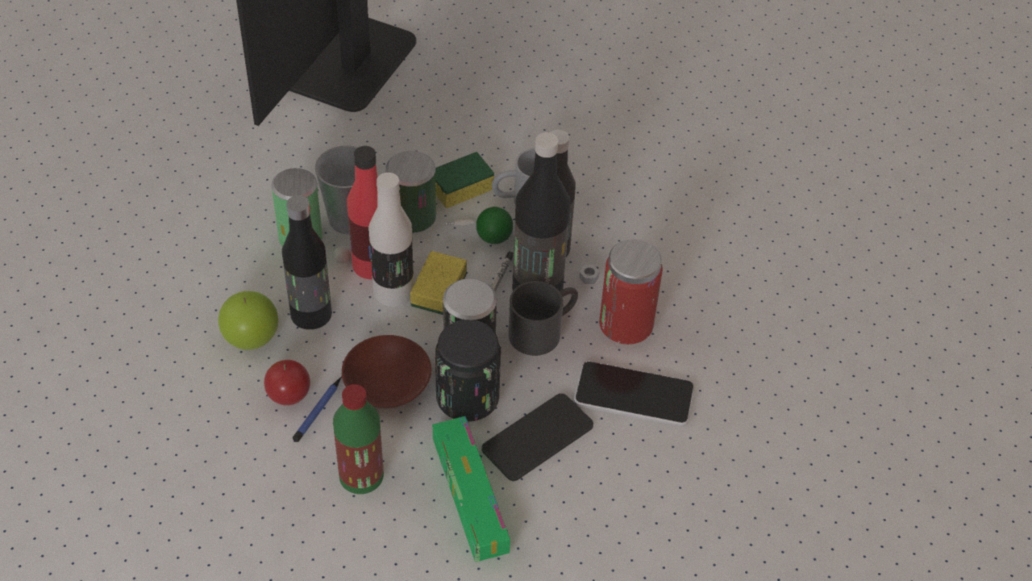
- What's the camera's distance to the jar near (468, 369)? Give it in metres.
- About 1.91 metres from the camera.
- From this vantage point, how far off is the sponge near (463, 179)? Give it in metres.
- It's roughly 2.25 metres from the lens.
- the depth at the bottle near (305, 269)? Give it in metres.
- It's about 2.00 metres away.
